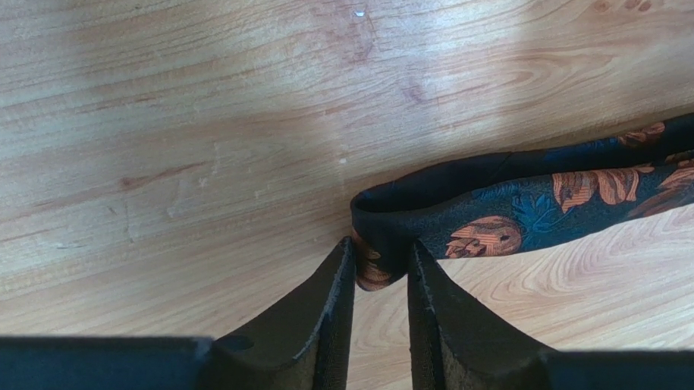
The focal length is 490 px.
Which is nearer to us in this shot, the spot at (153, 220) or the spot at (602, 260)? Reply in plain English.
Weighing the spot at (153, 220) against the spot at (602, 260) for camera distance, the nearer is the spot at (153, 220).

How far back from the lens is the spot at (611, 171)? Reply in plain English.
The spot at (611, 171) is at a depth of 146 mm.

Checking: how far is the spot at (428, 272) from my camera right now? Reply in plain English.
Along the camera's viewing axis, the spot at (428, 272) is 112 mm out.

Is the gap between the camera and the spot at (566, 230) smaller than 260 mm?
Yes

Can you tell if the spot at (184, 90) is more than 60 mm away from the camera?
Yes

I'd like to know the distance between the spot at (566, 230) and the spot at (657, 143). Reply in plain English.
The real-world distance between the spot at (566, 230) and the spot at (657, 143) is approximately 48 mm.

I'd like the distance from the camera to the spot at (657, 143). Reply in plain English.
In camera coordinates, the spot at (657, 143) has a depth of 161 mm.

